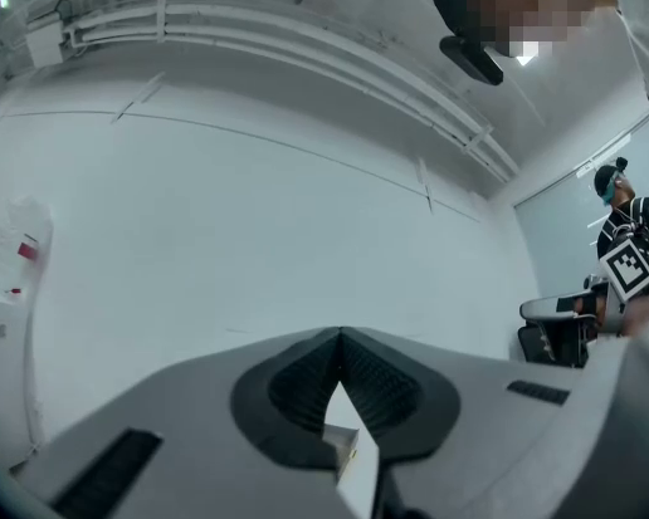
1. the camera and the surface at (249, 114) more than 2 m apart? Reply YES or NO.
NO
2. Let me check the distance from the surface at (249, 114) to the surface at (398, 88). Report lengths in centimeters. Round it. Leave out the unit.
104
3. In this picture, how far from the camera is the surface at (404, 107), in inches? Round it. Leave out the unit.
42
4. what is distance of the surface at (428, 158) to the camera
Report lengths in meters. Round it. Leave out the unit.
1.55
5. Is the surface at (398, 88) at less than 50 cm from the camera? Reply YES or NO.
NO
